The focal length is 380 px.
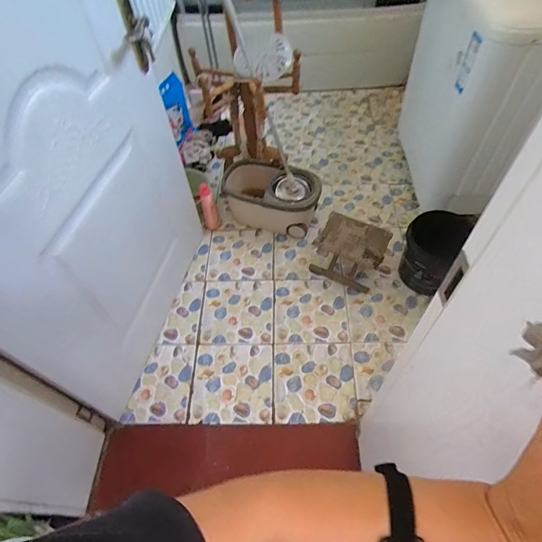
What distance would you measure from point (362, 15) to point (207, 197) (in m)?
1.43

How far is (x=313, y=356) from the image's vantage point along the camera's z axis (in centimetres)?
142.3

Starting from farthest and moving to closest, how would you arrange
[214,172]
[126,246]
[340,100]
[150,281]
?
[340,100] → [214,172] → [150,281] → [126,246]

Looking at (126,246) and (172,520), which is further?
(126,246)

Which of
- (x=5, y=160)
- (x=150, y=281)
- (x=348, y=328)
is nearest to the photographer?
(x=5, y=160)

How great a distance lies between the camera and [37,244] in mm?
853

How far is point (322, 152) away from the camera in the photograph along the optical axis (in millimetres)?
2087

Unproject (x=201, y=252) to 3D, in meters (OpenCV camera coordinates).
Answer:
(-0.314, -0.086, 1.702)

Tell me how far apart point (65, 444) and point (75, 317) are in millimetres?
423

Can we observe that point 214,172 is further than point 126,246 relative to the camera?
Yes

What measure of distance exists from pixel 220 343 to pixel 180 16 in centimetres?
178.4

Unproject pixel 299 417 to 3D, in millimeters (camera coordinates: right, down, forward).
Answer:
(101, 512, 1311)

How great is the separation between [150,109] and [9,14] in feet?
1.82

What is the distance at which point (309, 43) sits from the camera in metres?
2.19

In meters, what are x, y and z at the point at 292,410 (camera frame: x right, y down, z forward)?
(0.077, 0.488, 1.319)

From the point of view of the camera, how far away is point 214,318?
4.965ft

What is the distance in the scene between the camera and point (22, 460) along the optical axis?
109.5 centimetres

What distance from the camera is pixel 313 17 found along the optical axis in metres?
2.08

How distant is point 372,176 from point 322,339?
0.95 m

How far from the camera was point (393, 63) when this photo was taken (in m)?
2.28

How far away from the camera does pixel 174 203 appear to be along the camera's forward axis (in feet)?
4.63

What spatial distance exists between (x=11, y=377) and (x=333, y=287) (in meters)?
1.14

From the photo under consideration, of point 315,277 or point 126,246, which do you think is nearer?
point 126,246
